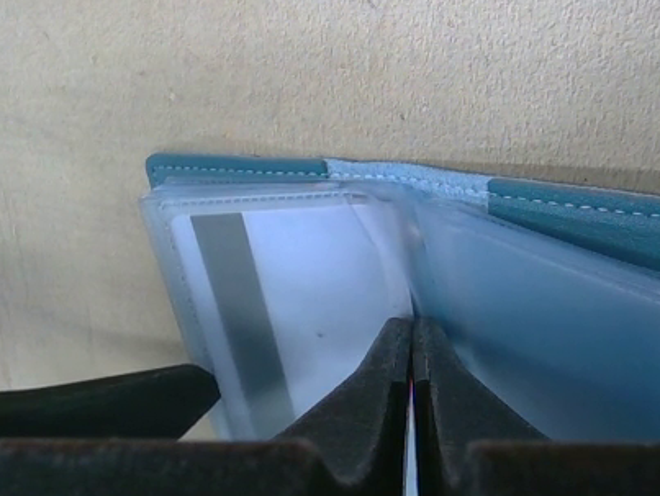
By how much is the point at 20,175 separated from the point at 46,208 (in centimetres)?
1.3

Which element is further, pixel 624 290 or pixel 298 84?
pixel 298 84

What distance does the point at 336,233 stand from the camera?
0.14 metres

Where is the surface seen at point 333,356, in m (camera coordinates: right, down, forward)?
(0.001, 0.027, 0.160)

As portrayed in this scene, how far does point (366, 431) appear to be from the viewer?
0.08 metres

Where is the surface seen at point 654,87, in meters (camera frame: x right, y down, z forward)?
(0.054, -0.027, 0.102)

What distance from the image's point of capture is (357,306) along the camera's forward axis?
0.15 m

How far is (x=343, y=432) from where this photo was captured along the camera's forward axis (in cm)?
8.1

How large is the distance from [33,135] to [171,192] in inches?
2.90

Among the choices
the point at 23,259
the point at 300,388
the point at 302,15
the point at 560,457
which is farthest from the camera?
the point at 23,259

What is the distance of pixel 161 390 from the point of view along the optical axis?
167mm

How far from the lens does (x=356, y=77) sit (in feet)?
0.44

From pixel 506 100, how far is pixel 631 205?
0.03m

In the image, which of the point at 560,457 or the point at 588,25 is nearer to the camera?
the point at 560,457

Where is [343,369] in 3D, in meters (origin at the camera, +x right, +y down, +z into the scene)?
(0.004, 0.030, 0.161)

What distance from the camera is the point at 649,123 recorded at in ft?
0.34

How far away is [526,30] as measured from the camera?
0.11 metres

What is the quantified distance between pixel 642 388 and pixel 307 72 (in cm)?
9.3

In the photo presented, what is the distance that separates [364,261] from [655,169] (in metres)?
0.07

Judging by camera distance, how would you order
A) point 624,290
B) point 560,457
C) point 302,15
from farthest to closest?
point 302,15, point 624,290, point 560,457

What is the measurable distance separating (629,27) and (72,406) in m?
0.14

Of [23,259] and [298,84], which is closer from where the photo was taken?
[298,84]

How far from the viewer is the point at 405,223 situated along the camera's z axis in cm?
13.7
